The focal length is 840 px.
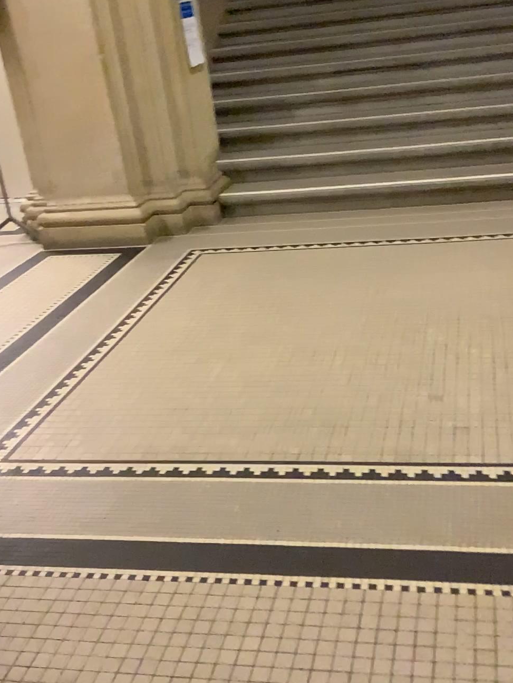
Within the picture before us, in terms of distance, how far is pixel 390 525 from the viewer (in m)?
2.28

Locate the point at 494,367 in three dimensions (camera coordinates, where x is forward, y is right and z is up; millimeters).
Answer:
(3044, 872, -98)

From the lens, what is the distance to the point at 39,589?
2.24 m

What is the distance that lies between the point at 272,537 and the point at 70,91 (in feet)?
11.7

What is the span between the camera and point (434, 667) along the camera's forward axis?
1.80m

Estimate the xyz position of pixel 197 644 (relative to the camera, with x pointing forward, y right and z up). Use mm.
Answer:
(1973, -137, -706)

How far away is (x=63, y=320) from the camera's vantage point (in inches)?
162

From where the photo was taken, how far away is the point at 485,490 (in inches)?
93.4

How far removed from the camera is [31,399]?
3327 mm

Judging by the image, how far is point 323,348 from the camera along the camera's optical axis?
3.43 meters

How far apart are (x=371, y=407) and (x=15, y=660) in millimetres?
1416

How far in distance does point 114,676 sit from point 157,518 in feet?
1.98

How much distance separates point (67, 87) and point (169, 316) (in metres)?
1.88

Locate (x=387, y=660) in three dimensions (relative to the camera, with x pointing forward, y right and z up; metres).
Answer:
(1.84, 0.29, -0.70)

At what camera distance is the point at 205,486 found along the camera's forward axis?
2.59 meters

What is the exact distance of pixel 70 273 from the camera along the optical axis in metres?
4.85

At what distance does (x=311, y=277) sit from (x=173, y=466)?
1.80 metres
